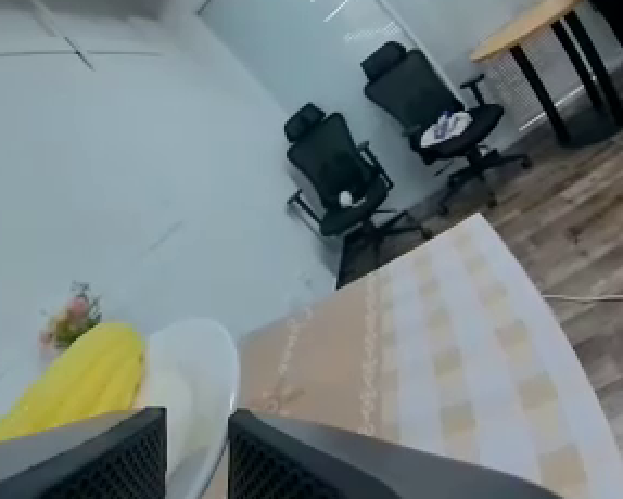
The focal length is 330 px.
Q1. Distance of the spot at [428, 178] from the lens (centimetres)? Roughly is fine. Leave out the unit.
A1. 260

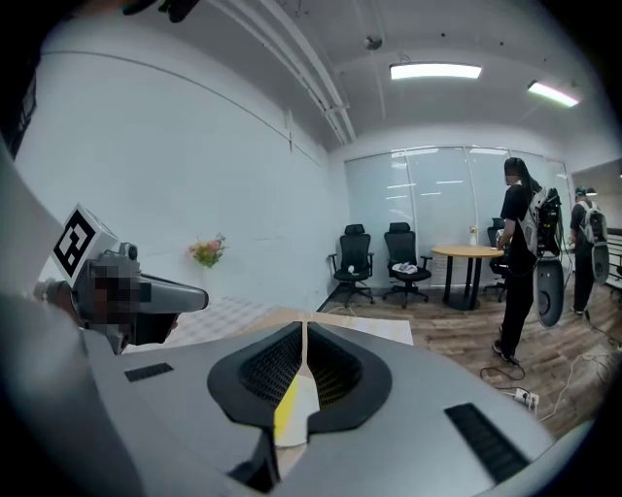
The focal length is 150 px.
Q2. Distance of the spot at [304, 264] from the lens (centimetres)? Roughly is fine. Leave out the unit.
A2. 162

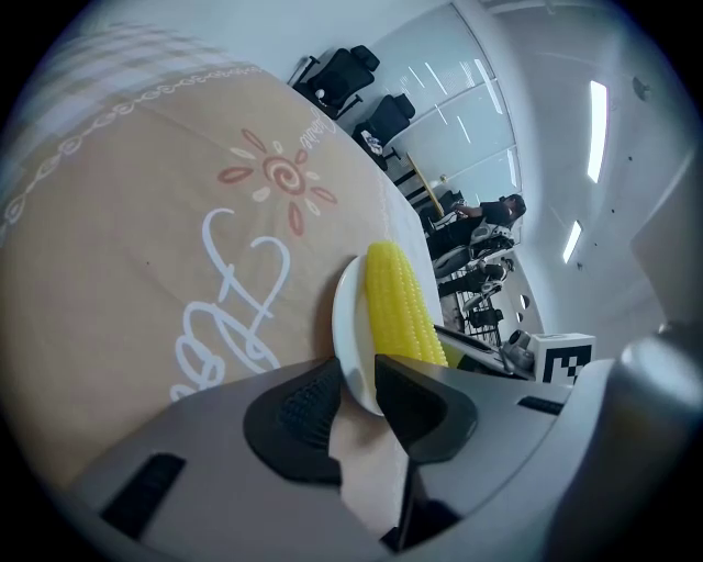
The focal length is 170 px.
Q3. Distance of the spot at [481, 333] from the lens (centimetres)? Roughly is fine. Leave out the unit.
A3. 341

